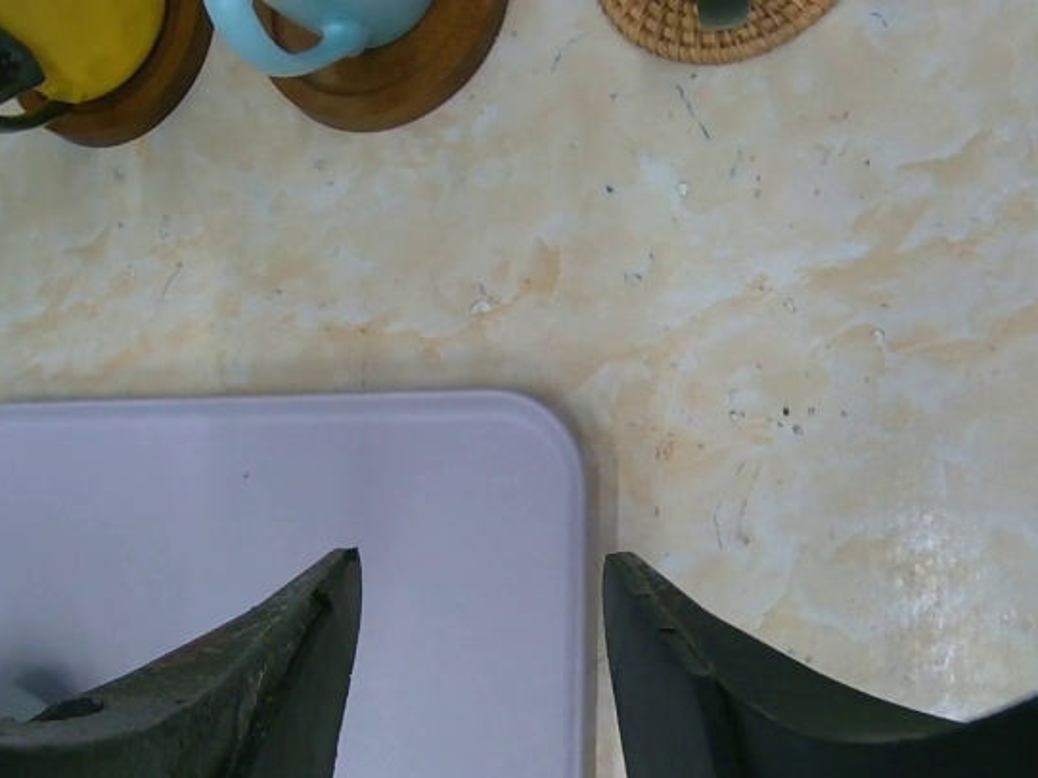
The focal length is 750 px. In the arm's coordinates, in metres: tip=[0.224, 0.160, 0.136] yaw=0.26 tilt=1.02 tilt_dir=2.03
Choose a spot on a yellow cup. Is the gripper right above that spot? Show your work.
Yellow cup: at (52, 39)
Going straight down, the gripper lands at: (595, 562)
Error right in the picture ≈ -0.195 m
Error up in the picture ≈ 0.198 m
Picture right, in the arm's axes = (cos(yaw), sin(yaw)) = (cos(0.26), sin(0.26)) = (0.966, 0.257)
Picture up, in the arm's axes = (-sin(yaw), cos(yaw)) = (-0.257, 0.966)
Move = error right × picture right + error up × picture up = -0.195 × (0.966, 0.257) + 0.198 × (-0.257, 0.966) = (-0.239, 0.141) m
New position = tip + move = (0.224, 0.160) + (-0.239, 0.141) = (-0.015, 0.301) m
Distance to move = √((-0.239)² + 0.141²) = 0.277 m
Lined up (within 0.02 m)? 0.277 ≥ 0.02, so no
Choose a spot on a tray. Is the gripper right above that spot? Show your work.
Tray: at (236, 577)
Going straight down, the gripper lands at: (595, 562)
Error right in the picture ≈ -0.149 m
Error up in the picture ≈ -0.007 m
Picture right, in the arm's axes = (cos(yaw), sin(yaw)) = (cos(0.26), sin(0.26)) = (0.966, 0.257)
Picture up, in the arm's axes = (-sin(yaw), cos(yaw)) = (-0.257, 0.966)
Move = error right × picture right + error up × picture up = -0.149 × (0.966, 0.257) + (-0.007) × (-0.257, 0.966) = (-0.142, -0.045) m
New position = tip + move = (0.224, 0.160) + (-0.142, -0.045) = (0.082, 0.115) m
Distance to move = √((-0.142)² + (-0.045)²) = 0.149 m
Lined up (within 0.02 m)? 0.149 ≥ 0.02, so no
